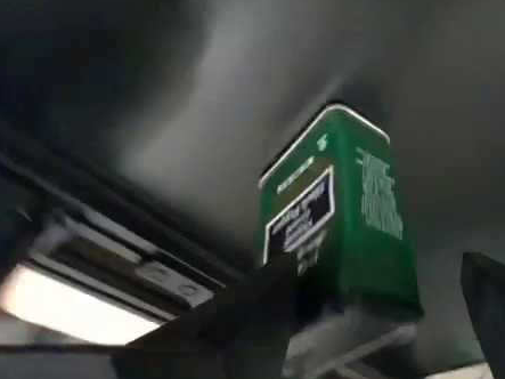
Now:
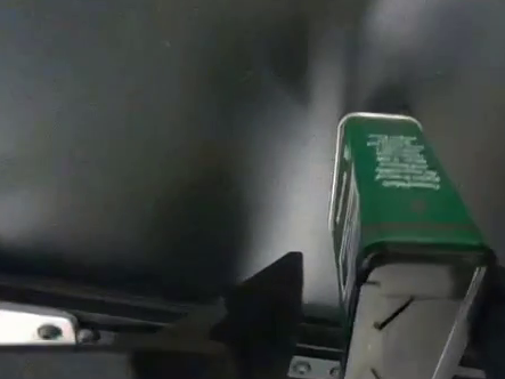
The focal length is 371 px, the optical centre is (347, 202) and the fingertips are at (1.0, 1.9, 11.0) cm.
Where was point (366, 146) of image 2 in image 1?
[355, 163]
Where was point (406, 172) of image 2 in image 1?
[382, 213]
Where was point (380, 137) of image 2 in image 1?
[364, 154]
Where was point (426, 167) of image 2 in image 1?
[395, 209]
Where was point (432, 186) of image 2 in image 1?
[398, 236]
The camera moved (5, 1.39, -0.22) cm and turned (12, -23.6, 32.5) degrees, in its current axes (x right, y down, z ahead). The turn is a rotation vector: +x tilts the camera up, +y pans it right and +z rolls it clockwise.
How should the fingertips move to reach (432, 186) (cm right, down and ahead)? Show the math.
Same point in image 1: (398, 236)
Lens distortion: small
Corrected for the turn = (398, 236) rotated by (-12, 23.6, -32.5) degrees = (608, 237)
Parallax in x = 608 - 432 = 176 px
Pixels from centre = 608 - 347 = 261 px
Depth = (focal length * move right - pixels from centre * move ahead) / parallax = (371 * 5 - 261 * (-0.22)) / 176 = (1855 - (-57.42)) / 176 = 1912.42 / 176 = 10.9 cm
Right of the camera = (x - centre x) * depth / focal length = (432 - 347) * 10.9 / 371 = 2.5 cm
Down from the camera = (y - centre y) * depth / focal length = (186 - 202) * 10.9 / 371 = -0.5 cm
Offset = (right, down, depth) - fingertips = (2.5, -0.5, 10.9) - (1.0, 1.9, 11.0) = (1.5, -2.4, -0.1) cm
Is that point where the fingertips would close? no
